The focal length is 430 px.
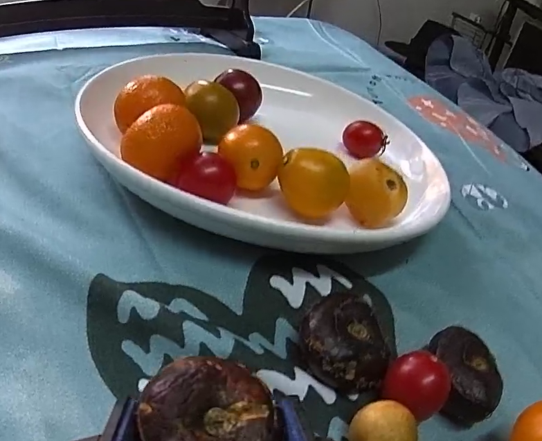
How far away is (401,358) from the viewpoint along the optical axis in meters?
0.16

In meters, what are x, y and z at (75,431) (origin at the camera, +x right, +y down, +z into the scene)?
(-0.067, 0.072, 0.122)

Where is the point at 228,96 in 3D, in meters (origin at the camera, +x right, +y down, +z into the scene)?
(-0.026, -0.083, 0.276)

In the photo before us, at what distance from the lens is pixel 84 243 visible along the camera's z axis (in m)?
0.19

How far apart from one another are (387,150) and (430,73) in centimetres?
95.4

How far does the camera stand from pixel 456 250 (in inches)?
10.80

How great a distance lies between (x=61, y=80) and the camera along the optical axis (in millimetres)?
330

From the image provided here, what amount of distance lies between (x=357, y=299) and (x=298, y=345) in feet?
0.11

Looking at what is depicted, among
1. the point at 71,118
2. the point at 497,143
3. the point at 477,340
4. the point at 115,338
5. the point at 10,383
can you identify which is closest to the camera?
the point at 10,383

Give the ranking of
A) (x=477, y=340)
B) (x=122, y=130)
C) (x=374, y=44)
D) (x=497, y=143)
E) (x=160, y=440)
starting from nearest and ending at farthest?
(x=160, y=440), (x=477, y=340), (x=122, y=130), (x=497, y=143), (x=374, y=44)

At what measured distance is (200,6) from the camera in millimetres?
480

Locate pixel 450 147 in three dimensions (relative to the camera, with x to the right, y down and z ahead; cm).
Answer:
(18.2, -7.9, 40.3)

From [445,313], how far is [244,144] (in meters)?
0.14

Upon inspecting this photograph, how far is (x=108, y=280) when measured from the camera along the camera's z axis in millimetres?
166

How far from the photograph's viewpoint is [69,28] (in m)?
0.41

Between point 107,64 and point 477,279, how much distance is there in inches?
14.26

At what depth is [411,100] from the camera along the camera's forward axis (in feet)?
1.60

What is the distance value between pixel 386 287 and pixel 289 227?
0.245ft

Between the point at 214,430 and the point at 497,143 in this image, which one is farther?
the point at 497,143

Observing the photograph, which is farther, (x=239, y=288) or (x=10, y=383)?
(x=239, y=288)

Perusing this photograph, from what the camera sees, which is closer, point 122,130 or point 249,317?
point 249,317

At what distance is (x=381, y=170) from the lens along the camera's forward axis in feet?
0.78

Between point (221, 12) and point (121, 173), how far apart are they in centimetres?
39.2
